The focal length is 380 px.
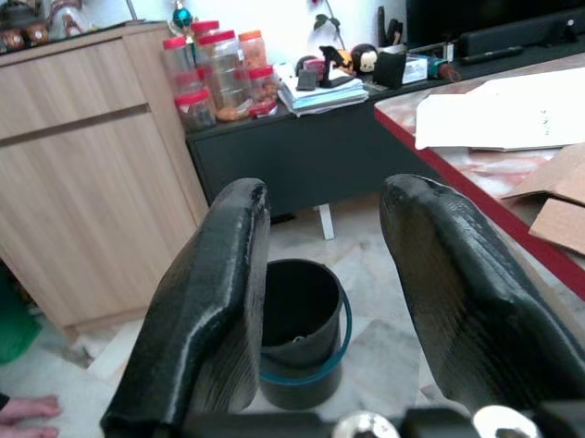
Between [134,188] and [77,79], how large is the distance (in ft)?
0.932

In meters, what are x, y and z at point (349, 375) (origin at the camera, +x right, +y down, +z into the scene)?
(0.140, 0.390, 0.933)

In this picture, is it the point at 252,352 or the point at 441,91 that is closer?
the point at 252,352

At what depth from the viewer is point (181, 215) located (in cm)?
103.7

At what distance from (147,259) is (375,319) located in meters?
0.678

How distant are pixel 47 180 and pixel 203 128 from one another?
43.2cm

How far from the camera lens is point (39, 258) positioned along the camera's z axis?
3.459ft

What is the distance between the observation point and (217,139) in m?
1.100

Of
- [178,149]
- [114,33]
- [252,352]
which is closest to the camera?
[252,352]

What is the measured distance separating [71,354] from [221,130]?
0.846m

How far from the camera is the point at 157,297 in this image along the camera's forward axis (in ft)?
0.205

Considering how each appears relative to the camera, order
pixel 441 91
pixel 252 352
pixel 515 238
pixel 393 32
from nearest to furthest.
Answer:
pixel 252 352, pixel 515 238, pixel 441 91, pixel 393 32

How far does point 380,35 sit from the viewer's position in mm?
1353

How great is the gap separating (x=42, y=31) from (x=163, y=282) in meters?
1.083

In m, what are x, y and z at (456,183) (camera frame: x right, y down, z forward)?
(0.141, -0.031, 0.321)

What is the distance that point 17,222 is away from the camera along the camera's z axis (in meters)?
0.998

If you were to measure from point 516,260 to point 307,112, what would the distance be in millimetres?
1034

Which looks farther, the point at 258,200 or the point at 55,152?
the point at 55,152

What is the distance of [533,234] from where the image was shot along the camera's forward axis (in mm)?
223

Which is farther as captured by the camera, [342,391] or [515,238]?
[342,391]

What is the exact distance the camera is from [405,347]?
965 millimetres

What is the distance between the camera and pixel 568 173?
9.05 inches

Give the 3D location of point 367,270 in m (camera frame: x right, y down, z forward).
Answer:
(0.242, 0.168, 1.231)
